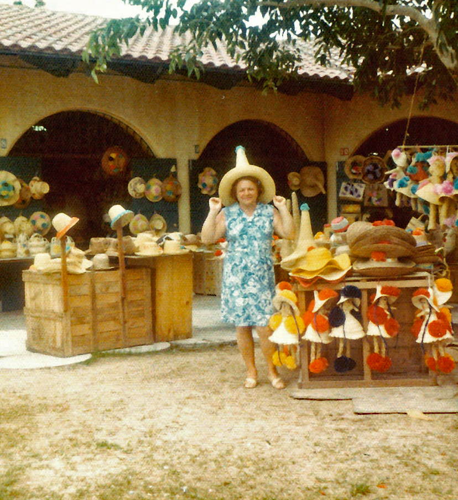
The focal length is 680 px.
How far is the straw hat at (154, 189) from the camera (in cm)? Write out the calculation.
Edge pixels: (153, 177), (153, 202)
Physical size ≈ 37.0 cm
Size in the image = 202 - 177 = 25 px
Distance from the camera = focal length × physical size / size in the image = 680 × 37.0 / 25 = 1006.4 cm
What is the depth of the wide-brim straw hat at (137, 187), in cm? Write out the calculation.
Edge pixels: (136, 176), (136, 198)
Physical size ≈ 32.5 cm
Size in the image = 198 - 176 = 22 px
Distance from the camera = focal length × physical size / size in the image = 680 × 32.5 / 22 = 1004.5 cm
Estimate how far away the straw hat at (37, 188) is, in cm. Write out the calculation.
Edge pixels: (37, 176), (37, 199)
Physical size ≈ 31.9 cm
Size in the image = 199 - 176 = 23 px
Distance from the camera = focal length × physical size / size in the image = 680 × 31.9 / 23 = 943.1 cm
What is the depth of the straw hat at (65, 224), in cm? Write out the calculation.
Edge pixels: (77, 217), (56, 238)
Physical size ≈ 25.5 cm
Size in the image = √((77 - 56)² + (238 - 217)²) = 30 px
Distance from the camera = focal length × physical size / size in the image = 680 × 25.5 / 30 = 578.0 cm
